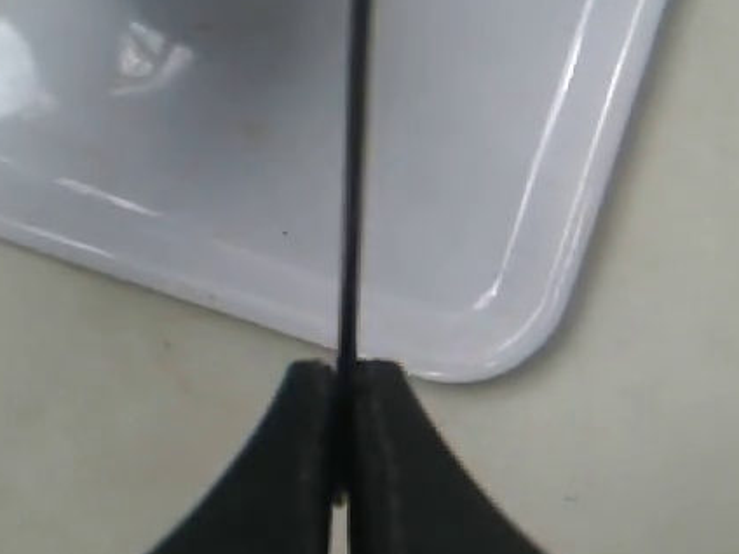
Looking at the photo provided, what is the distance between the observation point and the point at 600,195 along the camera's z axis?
220mm

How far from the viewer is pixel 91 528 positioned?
0.241 metres

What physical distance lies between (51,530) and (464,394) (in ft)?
0.388

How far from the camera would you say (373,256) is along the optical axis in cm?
22.8

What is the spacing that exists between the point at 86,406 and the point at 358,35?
125mm

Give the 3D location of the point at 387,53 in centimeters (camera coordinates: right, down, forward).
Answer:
(0.5, -6.0, 22.5)

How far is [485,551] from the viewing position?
0.076 m

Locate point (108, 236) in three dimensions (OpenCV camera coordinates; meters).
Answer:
(-0.071, -0.011, 0.232)

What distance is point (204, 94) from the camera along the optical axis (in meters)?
0.230

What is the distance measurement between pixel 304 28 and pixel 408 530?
17.4 centimetres

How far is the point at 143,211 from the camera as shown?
0.233 m

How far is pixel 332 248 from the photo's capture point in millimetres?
229

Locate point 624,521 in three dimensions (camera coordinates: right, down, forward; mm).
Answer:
(65, 62, 229)

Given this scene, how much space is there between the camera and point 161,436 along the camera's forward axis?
9.35 inches

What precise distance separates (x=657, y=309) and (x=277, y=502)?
16.5 cm

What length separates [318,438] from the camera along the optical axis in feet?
0.311

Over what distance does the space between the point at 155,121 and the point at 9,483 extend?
0.107 meters

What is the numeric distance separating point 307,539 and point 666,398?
0.170 meters
